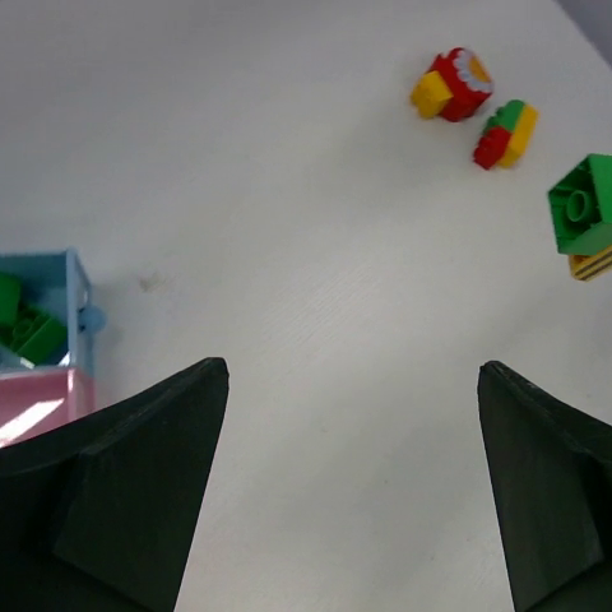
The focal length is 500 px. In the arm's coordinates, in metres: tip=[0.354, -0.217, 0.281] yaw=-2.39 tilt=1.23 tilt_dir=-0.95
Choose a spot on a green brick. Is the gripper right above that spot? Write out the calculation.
Green brick: pixel (36, 334)
Spot straight below the gripper: (243, 437)
Offset right in the picture ≈ -0.141 m
Offset up in the picture ≈ 0.056 m
Picture right, in the arm's axes = (cos(yaw), sin(yaw)) = (cos(-2.39), sin(-2.39)) = (-0.731, -0.683)
Picture up, in the arm's axes = (-sin(yaw), cos(yaw)) = (0.683, -0.731)
Move = offset right × picture right + offset up × picture up = -0.141 × (-0.731, -0.683) + 0.056 × (0.683, -0.731) = (0.141, 0.055) m
Target = tip + move = (0.354, -0.217) + (0.141, 0.055) = (0.495, -0.162) m
Distance to move = √(0.141² + 0.055²) = 0.151 m
Lined up (within 0.02 m)? 0.151 ≥ 0.02, so no
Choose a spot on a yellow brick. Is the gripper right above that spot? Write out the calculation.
Yellow brick: pixel (430, 96)
Spot straight below the gripper: (243, 437)
Offset right in the picture ≈ 0.147 m
Offset up in the picture ≈ 0.328 m
Picture right, in the arm's axes = (cos(yaw), sin(yaw)) = (cos(-2.39), sin(-2.39)) = (-0.731, -0.683)
Picture up, in the arm's axes = (-sin(yaw), cos(yaw)) = (0.683, -0.731)
Move = offset right × picture right + offset up × picture up = 0.147 × (-0.731, -0.683) + 0.328 × (0.683, -0.731) = (0.117, -0.340) m
Target = tip + move = (0.354, -0.217) + (0.117, -0.340) = (0.471, -0.557) m
Distance to move = √(0.117² + (-0.340)²) = 0.360 m
Lined up (within 0.02 m)? 0.360 ≥ 0.02, so no
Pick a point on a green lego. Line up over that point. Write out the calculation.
Green lego: pixel (594, 203)
Spot straight below the gripper: (243, 437)
Offset right in the picture ≈ 0.101 m
Offset up in the picture ≈ 0.076 m
Picture right, in the arm's axes = (cos(yaw), sin(yaw)) = (cos(-2.39), sin(-2.39)) = (-0.731, -0.683)
Picture up, in the arm's axes = (-sin(yaw), cos(yaw)) = (0.683, -0.731)
Move = offset right × picture right + offset up × picture up = 0.101 × (-0.731, -0.683) + 0.076 × (0.683, -0.731) = (-0.022, -0.125) m
Target = tip + move = (0.354, -0.217) + (-0.022, -0.125) = (0.332, -0.342) m
Distance to move = √((-0.022)² + (-0.125)²) = 0.127 m
Lined up to begin with (within 0.02 m)? 0.127 ≥ 0.02, so no
